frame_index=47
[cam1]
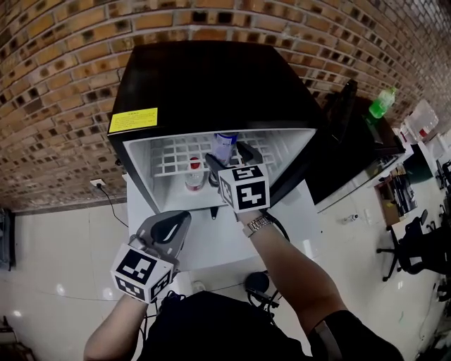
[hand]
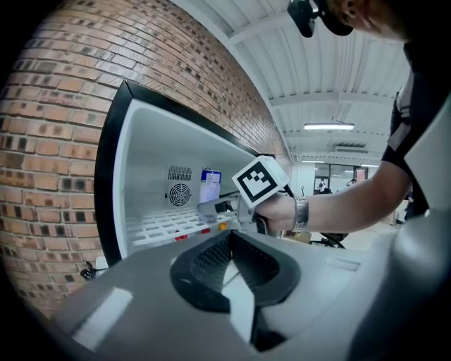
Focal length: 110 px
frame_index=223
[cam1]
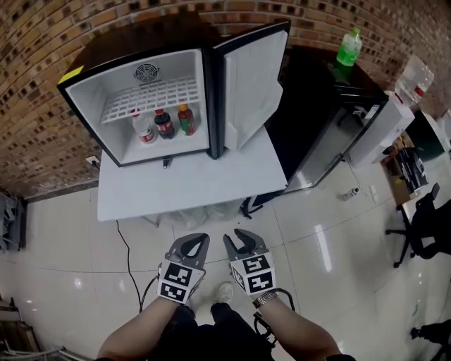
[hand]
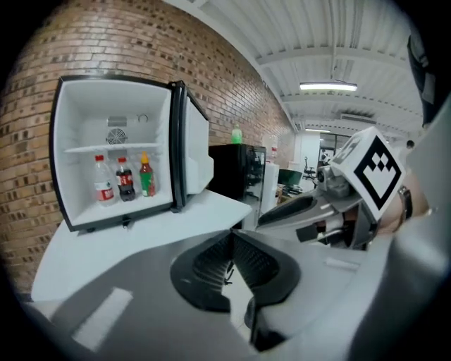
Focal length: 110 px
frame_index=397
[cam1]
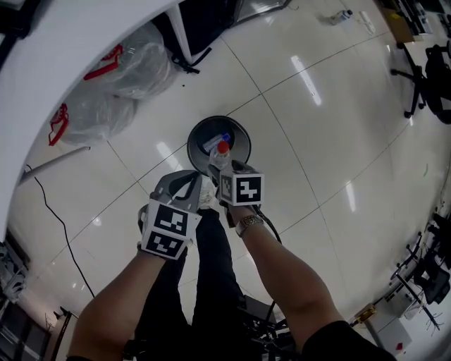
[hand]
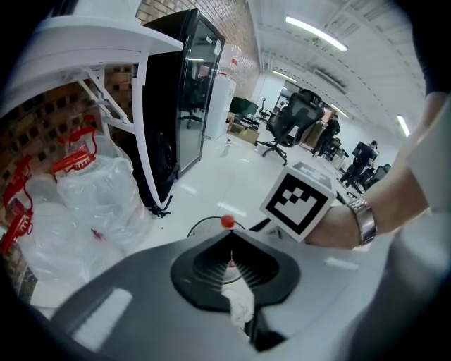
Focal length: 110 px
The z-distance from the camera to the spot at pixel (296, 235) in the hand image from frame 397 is 9.4 cm.
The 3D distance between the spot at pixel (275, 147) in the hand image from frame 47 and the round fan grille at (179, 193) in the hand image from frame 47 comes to 229.8 cm.
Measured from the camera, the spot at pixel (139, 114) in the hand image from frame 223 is 37.1 cm away.
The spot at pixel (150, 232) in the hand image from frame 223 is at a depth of 27.2 cm.
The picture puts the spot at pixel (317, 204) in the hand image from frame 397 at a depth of 8.5 cm.
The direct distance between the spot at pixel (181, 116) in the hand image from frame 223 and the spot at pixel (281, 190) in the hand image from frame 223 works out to 213.8 cm.
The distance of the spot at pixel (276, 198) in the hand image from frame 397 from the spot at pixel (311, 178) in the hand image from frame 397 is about 4.3 cm.
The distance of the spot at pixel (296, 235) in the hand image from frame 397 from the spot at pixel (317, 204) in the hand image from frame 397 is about 4.0 cm.
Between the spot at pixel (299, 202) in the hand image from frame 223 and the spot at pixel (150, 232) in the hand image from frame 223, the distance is 40.0 cm.
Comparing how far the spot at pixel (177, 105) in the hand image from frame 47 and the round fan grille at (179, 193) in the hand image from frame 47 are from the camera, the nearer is the spot at pixel (177, 105) in the hand image from frame 47.
